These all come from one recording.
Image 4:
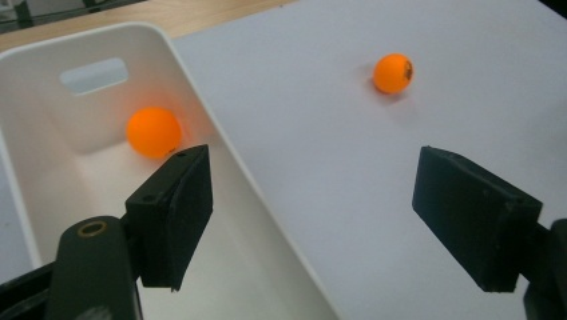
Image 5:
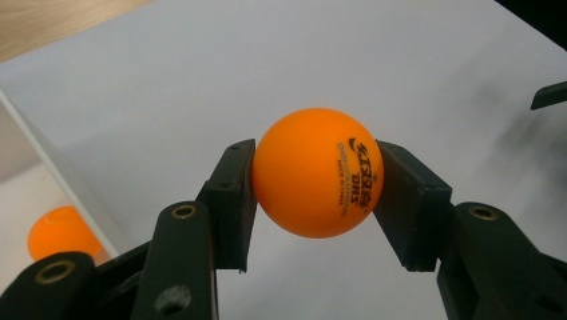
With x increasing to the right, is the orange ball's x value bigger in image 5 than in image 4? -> Yes
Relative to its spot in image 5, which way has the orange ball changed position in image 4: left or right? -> Left
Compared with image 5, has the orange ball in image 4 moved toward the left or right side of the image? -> Left
